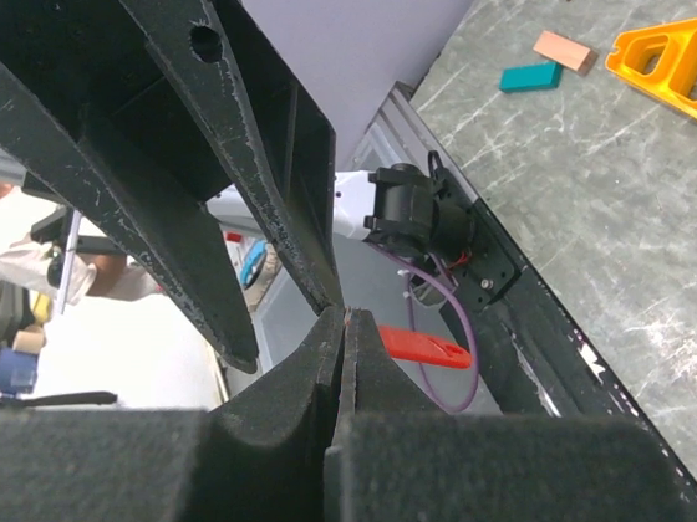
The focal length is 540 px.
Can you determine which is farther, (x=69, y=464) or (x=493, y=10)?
(x=493, y=10)

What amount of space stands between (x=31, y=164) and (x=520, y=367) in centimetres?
49.1

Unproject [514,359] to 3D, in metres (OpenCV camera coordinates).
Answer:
(0.171, 0.102, 0.550)

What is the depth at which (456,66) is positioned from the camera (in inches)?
28.44

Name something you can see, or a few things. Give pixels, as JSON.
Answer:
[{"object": "red tag", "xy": [427, 347]}]

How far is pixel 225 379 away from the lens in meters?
3.051

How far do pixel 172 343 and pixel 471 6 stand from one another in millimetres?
2756

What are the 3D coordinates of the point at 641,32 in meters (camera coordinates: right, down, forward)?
(0.263, -0.205, 0.467)

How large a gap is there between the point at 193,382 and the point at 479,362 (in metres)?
2.649

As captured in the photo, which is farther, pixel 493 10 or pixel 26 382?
pixel 26 382

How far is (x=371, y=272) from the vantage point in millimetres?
785

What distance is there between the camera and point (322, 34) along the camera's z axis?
729 millimetres

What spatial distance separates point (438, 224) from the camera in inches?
23.26

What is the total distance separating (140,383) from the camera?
2.806 meters

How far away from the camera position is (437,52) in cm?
80.5

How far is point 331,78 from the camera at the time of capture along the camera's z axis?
785mm

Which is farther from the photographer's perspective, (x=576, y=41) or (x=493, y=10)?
(x=493, y=10)
